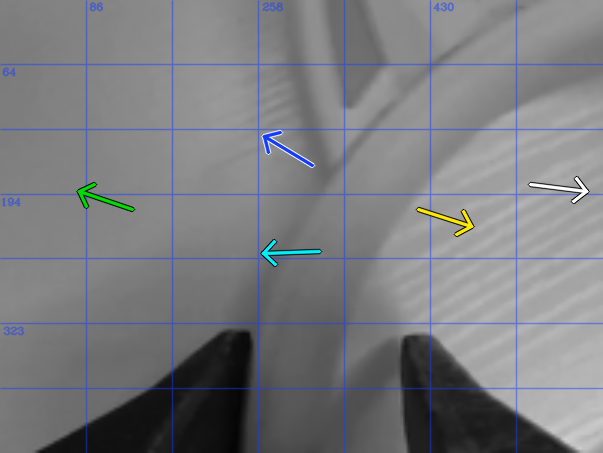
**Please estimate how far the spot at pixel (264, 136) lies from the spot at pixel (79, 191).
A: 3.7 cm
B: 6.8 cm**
A

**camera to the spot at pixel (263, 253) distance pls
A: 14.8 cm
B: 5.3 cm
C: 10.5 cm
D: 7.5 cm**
A

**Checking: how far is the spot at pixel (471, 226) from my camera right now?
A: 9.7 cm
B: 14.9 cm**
B

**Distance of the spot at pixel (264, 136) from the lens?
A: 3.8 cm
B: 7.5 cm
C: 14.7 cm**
C

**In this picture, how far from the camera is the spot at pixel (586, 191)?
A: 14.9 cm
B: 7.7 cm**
A

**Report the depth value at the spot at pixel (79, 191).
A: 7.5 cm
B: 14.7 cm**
B

